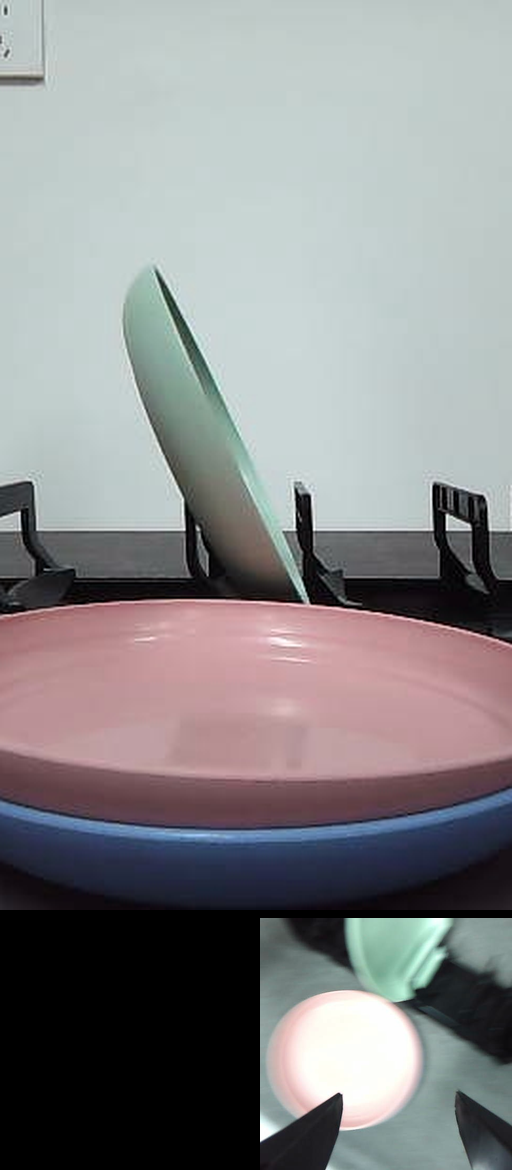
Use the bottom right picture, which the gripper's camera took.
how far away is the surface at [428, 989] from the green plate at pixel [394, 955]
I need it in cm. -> Just about 7.6 cm.
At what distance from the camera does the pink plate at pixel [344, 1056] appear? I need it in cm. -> Its depth is about 37.2 cm.
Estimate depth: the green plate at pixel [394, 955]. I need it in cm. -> Approximately 34.4 cm.
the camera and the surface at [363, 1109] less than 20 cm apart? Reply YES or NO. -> NO
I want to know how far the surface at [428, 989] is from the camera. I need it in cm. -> Looks like 37.4 cm.
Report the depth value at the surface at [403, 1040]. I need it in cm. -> The depth is 36.9 cm.
